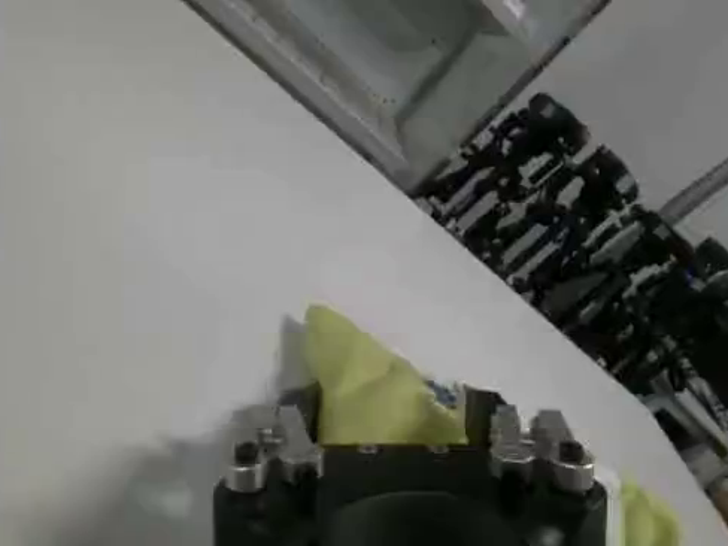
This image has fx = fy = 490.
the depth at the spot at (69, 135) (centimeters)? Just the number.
23.5

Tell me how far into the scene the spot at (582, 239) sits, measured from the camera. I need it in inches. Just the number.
54.7

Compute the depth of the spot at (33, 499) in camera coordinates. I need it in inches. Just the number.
4.9

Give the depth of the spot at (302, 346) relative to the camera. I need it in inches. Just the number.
10.0

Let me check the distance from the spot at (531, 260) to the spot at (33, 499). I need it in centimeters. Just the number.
153.4

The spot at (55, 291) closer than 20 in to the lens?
Yep.

